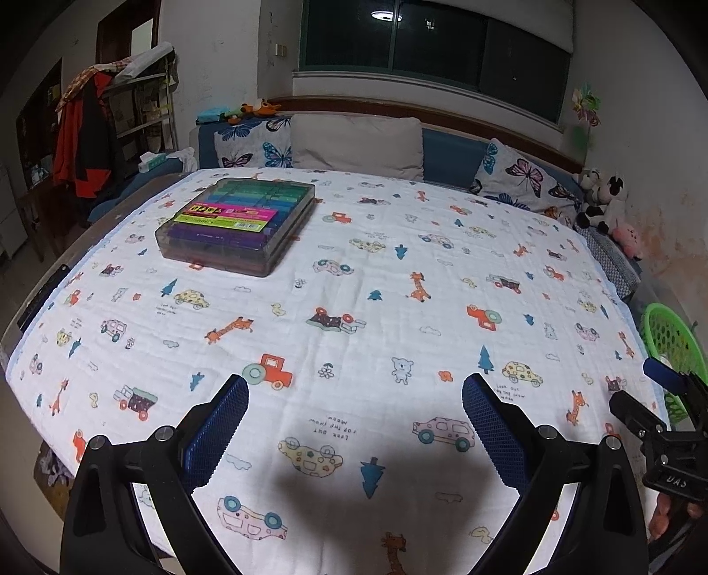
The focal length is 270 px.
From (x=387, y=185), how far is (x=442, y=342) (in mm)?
401

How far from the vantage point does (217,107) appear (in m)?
1.150

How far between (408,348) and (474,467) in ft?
0.414

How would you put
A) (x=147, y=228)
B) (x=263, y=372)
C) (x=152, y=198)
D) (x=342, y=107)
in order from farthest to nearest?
(x=342, y=107) > (x=152, y=198) > (x=147, y=228) > (x=263, y=372)

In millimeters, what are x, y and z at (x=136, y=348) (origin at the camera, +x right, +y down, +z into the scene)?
(-228, 50, 217)

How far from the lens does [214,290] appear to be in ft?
0.951

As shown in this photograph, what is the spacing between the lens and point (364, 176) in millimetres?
564

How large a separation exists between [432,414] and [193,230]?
0.345 metres

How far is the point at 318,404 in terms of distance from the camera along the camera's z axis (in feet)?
0.676

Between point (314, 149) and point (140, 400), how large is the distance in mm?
1132

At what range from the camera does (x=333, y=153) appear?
3.380 feet

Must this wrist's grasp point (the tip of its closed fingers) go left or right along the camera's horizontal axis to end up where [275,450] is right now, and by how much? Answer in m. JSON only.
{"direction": "left", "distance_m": 0.057}

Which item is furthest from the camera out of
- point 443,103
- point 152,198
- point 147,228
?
point 443,103

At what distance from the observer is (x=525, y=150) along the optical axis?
1.197 m

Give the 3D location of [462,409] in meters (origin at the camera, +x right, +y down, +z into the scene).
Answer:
(0.093, 0.093, 0.207)

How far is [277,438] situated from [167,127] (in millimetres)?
2014

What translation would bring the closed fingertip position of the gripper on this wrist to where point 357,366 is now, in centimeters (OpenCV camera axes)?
(0.4, 2.2, 10.4)

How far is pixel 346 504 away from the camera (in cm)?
15.1

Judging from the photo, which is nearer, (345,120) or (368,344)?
(368,344)

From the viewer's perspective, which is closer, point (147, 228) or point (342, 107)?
point (147, 228)

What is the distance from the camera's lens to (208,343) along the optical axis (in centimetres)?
23.6

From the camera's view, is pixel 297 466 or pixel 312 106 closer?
pixel 297 466

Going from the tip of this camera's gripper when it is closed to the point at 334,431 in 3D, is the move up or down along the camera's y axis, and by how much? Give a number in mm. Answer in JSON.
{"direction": "down", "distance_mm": 64}

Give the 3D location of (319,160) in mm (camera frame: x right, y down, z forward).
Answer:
(-143, -602, 1049)

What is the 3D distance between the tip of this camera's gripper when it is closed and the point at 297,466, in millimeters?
101

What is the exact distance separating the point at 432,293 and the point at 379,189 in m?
0.306

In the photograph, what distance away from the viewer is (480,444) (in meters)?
0.184
